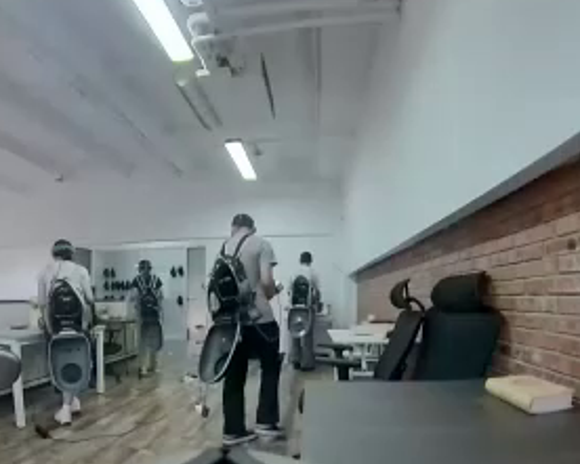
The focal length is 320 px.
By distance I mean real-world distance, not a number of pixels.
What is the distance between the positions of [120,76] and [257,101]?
1.47 meters

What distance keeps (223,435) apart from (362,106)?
3555 millimetres

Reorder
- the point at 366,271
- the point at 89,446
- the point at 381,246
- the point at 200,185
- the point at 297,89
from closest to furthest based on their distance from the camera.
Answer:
1. the point at 89,446
2. the point at 381,246
3. the point at 297,89
4. the point at 366,271
5. the point at 200,185

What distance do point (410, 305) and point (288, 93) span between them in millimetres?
2563

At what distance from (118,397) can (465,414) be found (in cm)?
335.1

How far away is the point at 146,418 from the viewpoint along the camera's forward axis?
2264mm

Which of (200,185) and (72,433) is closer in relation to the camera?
(72,433)

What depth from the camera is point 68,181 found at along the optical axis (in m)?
4.59

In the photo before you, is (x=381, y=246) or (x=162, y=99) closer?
(x=381, y=246)

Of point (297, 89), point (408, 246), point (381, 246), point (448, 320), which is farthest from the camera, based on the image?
point (297, 89)

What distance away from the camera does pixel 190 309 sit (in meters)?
4.60

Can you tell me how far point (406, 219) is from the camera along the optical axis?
86.14 inches

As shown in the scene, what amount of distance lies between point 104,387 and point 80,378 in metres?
0.88

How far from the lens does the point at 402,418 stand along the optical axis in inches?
27.07

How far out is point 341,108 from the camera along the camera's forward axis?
12.122 feet

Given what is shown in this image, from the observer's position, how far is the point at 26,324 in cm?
279.3

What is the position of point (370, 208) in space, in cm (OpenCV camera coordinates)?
(86.0, -25.4, 344.1)

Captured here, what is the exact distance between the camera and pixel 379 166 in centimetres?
295.0

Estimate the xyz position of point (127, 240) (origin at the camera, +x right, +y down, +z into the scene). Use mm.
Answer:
(-2579, 64, 4630)

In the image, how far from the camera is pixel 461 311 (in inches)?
53.84

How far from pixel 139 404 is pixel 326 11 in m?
3.76

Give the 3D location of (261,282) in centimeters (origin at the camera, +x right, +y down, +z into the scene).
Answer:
(-20.2, 36.4, 227.7)
